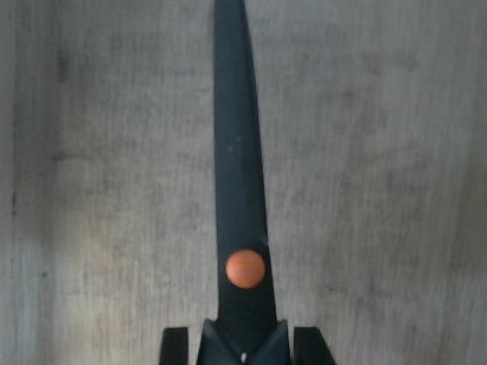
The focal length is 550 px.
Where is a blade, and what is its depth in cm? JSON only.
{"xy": [245, 309], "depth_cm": 14.4}
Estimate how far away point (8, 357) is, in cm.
19.2
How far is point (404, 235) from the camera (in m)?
0.20
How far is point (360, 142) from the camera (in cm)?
19.2
